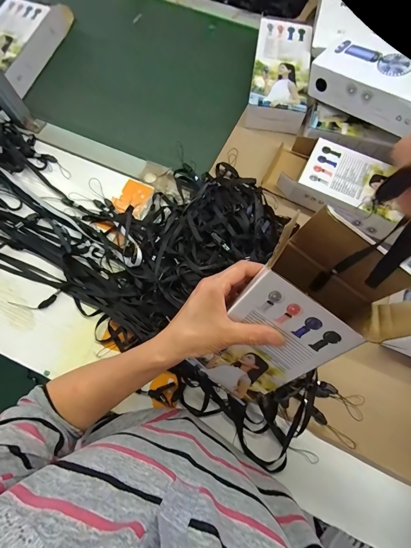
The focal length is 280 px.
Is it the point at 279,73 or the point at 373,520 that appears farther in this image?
the point at 279,73

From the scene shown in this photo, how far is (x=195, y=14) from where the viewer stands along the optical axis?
599 mm

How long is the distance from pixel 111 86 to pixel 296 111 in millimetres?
430

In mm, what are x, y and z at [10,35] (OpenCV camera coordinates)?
(-367, -449, 520)

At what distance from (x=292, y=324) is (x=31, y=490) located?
0.237m

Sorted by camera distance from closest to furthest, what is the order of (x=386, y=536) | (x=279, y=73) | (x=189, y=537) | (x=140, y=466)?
(x=189, y=537), (x=140, y=466), (x=386, y=536), (x=279, y=73)

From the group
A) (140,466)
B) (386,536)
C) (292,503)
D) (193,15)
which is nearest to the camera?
(140,466)

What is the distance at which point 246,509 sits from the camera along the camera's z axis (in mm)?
236

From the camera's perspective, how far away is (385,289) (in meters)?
0.240

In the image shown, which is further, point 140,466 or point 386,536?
point 386,536

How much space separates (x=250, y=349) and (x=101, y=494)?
174 mm

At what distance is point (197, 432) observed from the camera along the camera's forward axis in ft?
1.073

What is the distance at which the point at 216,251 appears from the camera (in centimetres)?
41.0

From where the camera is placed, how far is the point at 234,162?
19.29 inches

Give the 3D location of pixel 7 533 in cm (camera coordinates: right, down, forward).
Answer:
(-11.6, 15.2, 16.1)

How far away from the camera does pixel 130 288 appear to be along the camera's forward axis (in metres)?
0.418

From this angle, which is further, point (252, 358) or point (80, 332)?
point (80, 332)

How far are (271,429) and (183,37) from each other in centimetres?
80.1

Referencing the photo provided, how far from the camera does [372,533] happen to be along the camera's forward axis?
36.9cm

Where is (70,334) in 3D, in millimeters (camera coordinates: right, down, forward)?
(-210, 95, 430)

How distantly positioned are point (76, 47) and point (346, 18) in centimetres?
53.0

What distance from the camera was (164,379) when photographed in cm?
41.2
